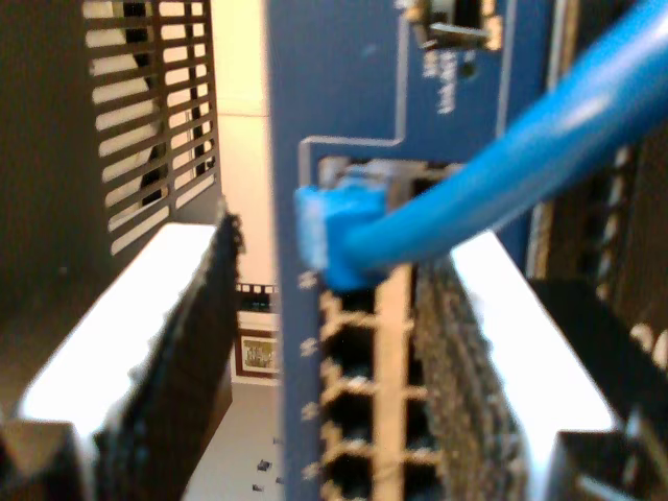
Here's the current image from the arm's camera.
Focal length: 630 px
- How far does the camera sit from the point at (649, 299)?
Options: 3.8 in | 6.5 in
- 3.8 in
- Along the viewing direction, how far away is the point at (115, 27)?
Options: 31.9 in | 13.6 in | 20.8 in
- 13.6 in
- Is the point at (77, 64) or the point at (334, 477) the nearer one?
Options: the point at (77, 64) | the point at (334, 477)
- the point at (334, 477)
- Could you estimate how far the point at (38, 39) is from the camera?
Options: 46.8 in | 29.2 in | 11.3 in | 18.2 in
- 11.3 in
- Say the depth of the point at (187, 46).
Options: 17.6 in | 12.2 in
- 17.6 in
- What's the depth to the point at (38, 341)?
Options: 18.0 in | 12.2 in | 39.7 in | 26.8 in
- 12.2 in
- In three-dimensional space, how far apart are the point at (77, 64) and the point at (649, 299)?
Options: 5.2 in | 7.8 in | 11.7 in | 3.4 in
- 11.7 in
